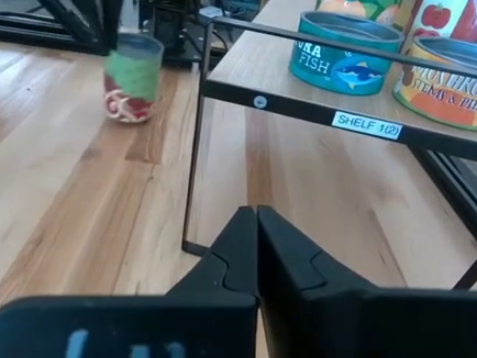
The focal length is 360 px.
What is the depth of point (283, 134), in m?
0.47
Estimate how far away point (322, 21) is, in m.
0.23
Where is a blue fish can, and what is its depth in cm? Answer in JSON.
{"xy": [347, 73], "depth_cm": 20.8}
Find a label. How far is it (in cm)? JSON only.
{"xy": [359, 123], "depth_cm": 19.7}
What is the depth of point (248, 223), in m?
0.09
